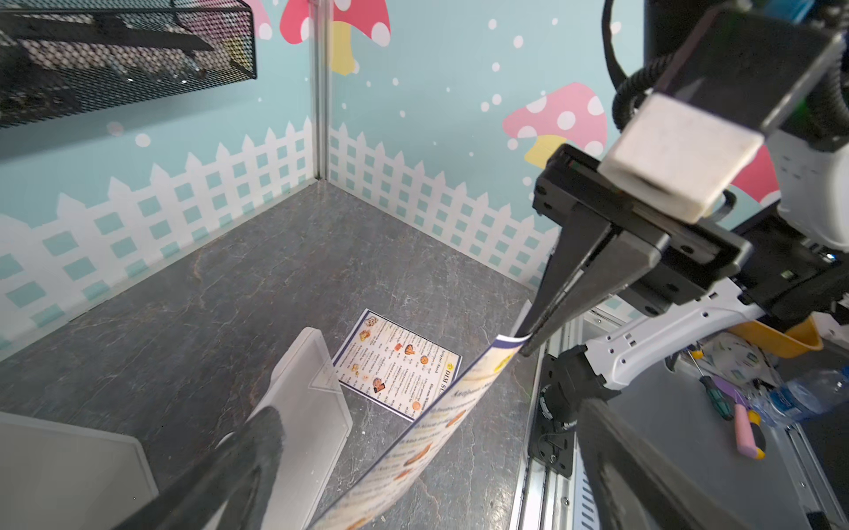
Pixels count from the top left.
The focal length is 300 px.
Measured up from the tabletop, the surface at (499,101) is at 0.341 m.
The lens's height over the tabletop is 0.492 m.
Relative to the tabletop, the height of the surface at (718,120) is 0.482 m.
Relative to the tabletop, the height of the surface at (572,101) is 0.385 m.
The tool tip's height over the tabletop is 0.393 m.
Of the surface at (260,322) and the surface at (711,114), the surface at (711,114) is higher.
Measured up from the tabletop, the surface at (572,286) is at 0.390 m.
